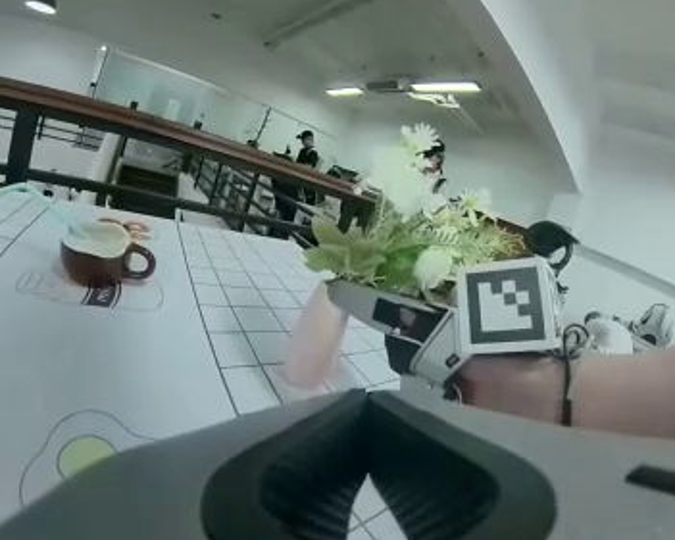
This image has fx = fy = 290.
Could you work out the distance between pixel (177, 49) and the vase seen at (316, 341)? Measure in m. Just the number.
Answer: 5.674
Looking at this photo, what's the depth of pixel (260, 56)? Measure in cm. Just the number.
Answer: 460.2
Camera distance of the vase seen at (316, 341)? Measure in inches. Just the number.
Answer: 12.4
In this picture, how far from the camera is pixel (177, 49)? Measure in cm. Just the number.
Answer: 375.5
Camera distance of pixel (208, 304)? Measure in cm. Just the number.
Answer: 42.7
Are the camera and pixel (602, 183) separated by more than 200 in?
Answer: Nope.
